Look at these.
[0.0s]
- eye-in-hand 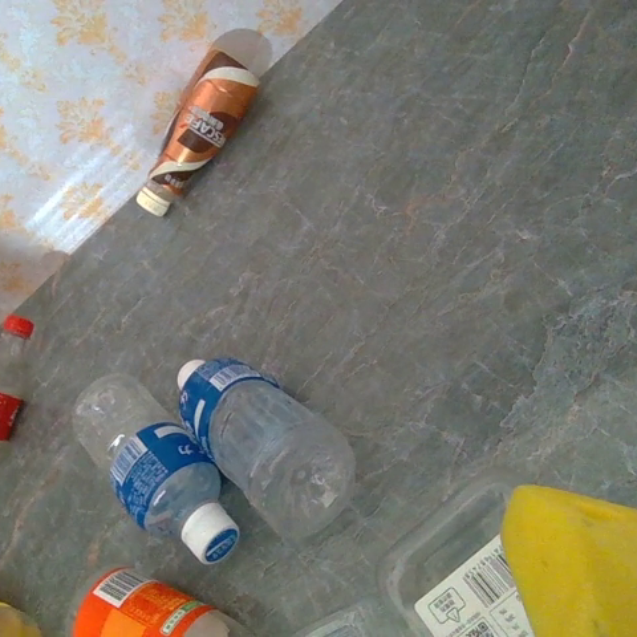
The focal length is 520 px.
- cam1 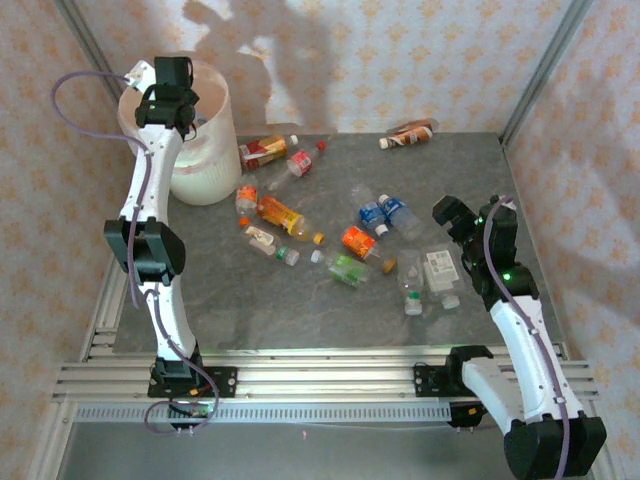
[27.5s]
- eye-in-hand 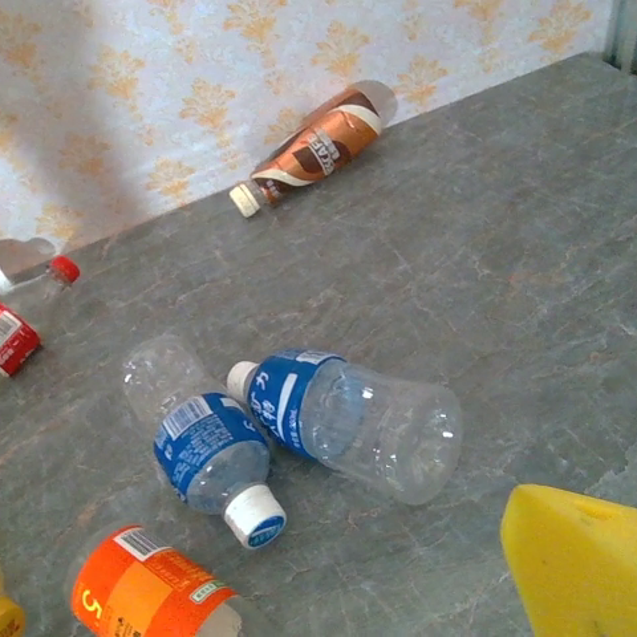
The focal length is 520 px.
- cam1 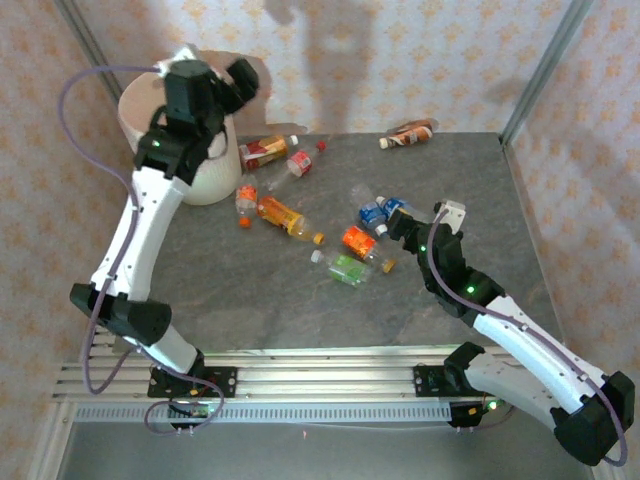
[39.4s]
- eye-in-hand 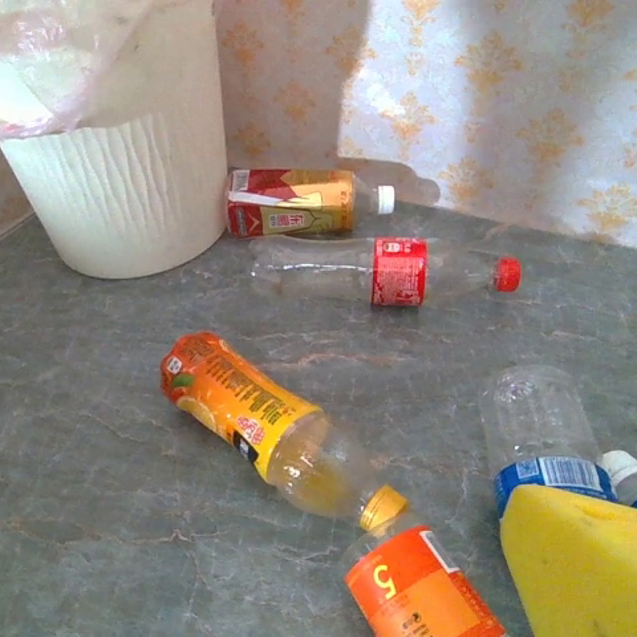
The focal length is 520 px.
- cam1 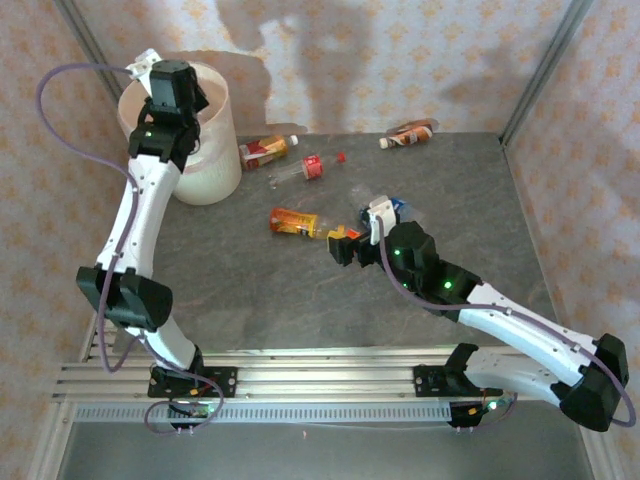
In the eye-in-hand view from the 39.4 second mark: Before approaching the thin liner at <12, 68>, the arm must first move 18.1 cm to the left and 6.9 cm up.
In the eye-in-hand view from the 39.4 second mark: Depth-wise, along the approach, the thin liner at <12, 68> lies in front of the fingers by 37.9 cm.
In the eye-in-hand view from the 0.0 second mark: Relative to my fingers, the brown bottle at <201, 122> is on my left.
